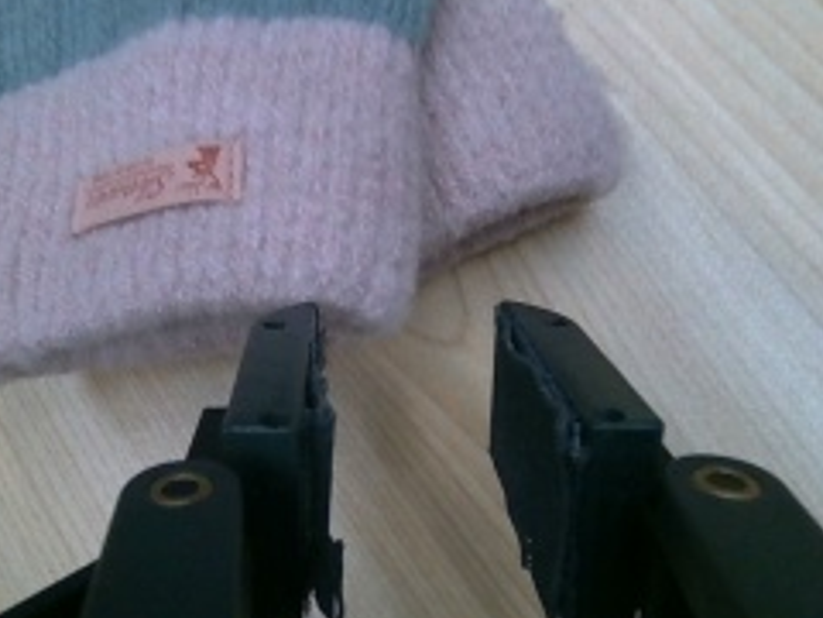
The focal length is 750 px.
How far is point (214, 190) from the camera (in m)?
0.120
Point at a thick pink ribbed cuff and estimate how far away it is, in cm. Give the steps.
Position in the image: (145, 286)
Edges: (164, 28), (205, 348)
Size in the image = sqrt((205 - 164)^2 + (348 - 28)^2) = 323 px
Actual size: about 5.6 cm
Depth = focal length * actual size / size in the image = 750 * 5.6 / 323 = 13.0 cm
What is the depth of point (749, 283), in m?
0.141
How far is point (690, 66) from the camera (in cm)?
14.8
